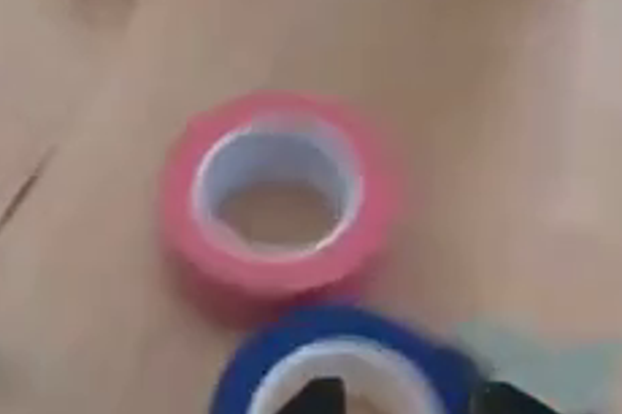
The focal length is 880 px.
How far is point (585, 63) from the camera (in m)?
0.29
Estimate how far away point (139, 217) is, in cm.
24.3
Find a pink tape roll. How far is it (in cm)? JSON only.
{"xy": [274, 136], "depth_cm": 23.3}
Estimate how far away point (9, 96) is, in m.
0.26
